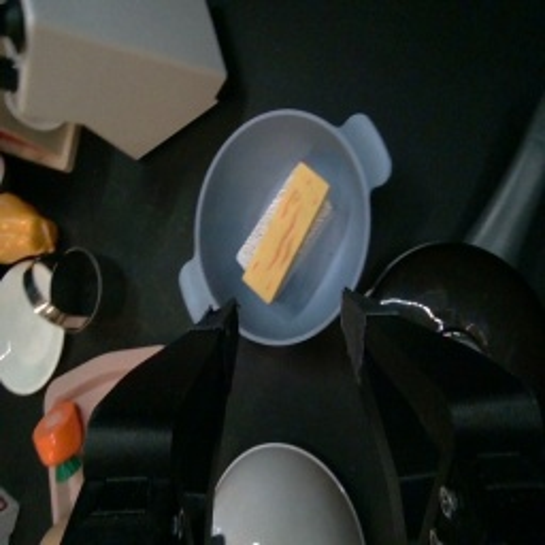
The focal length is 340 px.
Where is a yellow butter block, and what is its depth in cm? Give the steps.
Location: (288, 230)
Opposite edges: (269, 225), (303, 242)
Size in the image = √((303 − 269)² + (242 − 225)²) = 38 px
True size ≈ 2.6 cm
Distance from the camera = focal length × true size / size in the image = 340 × 2.6 / 38 = 23.3 cm
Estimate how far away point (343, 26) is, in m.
0.271
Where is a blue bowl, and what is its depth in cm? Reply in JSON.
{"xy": [230, 203], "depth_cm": 26.0}
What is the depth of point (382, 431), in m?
0.114
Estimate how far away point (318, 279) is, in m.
0.261
